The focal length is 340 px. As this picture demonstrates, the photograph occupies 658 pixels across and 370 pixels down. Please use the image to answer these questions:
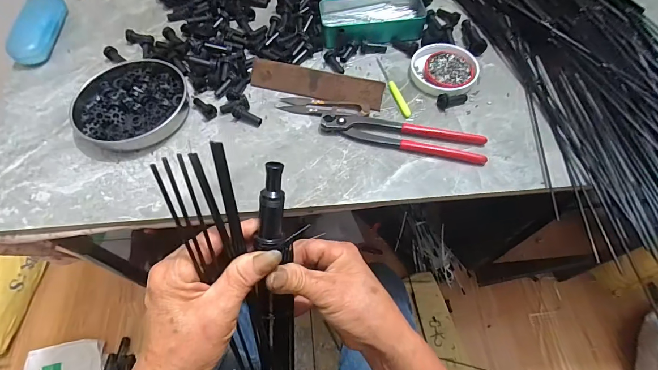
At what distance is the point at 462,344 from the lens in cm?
101.8

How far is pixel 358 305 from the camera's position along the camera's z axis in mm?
262

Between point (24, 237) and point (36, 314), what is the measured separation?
99.0cm

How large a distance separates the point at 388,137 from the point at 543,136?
19.5 centimetres

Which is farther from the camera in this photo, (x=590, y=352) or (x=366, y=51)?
(x=590, y=352)

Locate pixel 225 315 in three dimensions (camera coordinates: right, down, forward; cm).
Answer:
(-6.9, 8.7, 22.7)

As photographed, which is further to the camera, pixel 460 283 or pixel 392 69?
pixel 460 283

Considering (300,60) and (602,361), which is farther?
(602,361)

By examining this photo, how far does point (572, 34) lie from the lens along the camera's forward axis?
1.605 feet

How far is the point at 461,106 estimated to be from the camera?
45.0cm

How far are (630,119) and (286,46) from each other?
0.459m

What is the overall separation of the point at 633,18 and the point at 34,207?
837 mm

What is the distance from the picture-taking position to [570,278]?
1.093m

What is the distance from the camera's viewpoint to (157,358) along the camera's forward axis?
0.704 ft

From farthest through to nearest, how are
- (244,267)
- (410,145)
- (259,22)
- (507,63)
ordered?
(259,22)
(507,63)
(410,145)
(244,267)

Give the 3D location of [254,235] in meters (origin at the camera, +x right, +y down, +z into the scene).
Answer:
(-0.057, 0.039, 0.258)

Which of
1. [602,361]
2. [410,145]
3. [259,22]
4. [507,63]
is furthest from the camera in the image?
[602,361]

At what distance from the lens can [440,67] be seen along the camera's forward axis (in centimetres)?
47.3

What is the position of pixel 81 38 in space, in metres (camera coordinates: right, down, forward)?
(-0.400, -0.237, 0.546)

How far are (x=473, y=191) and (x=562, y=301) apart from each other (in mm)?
1030

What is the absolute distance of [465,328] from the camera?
3.414ft

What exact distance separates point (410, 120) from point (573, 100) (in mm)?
217

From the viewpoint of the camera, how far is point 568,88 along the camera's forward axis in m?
0.455
